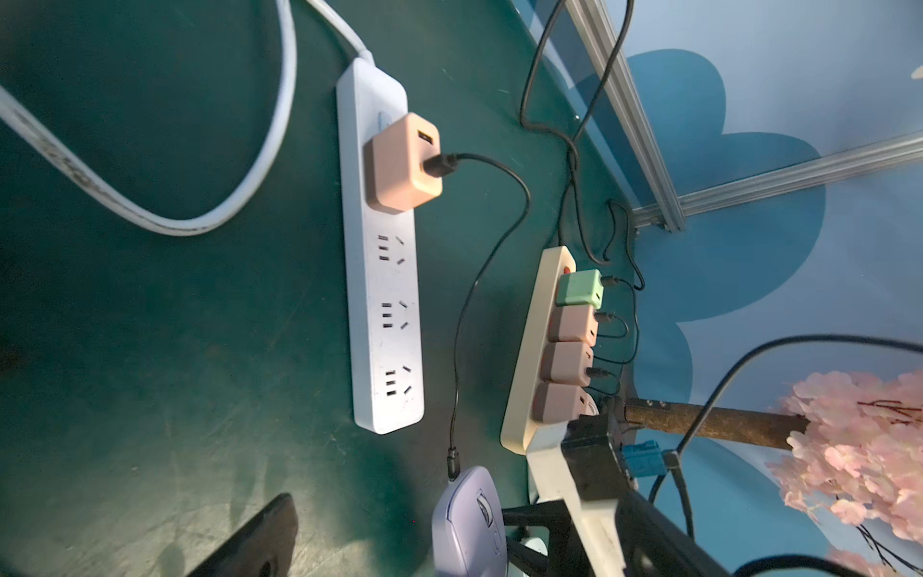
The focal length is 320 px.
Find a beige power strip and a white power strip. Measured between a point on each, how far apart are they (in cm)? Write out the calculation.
Beige power strip: pixel (555, 263), depth: about 39.9 cm
White power strip: pixel (386, 355), depth: about 20.9 cm
Gap across the image: about 18.8 cm
Depth gap = 39.9 - 20.9 = 19.0 cm
Distance = sqrt(gap across the image^2 + depth gap^2) = sqrt(18.8^2 + 19.0^2) = 26.7 cm
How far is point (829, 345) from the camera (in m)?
0.563
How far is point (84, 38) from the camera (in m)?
0.137
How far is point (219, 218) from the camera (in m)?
0.163
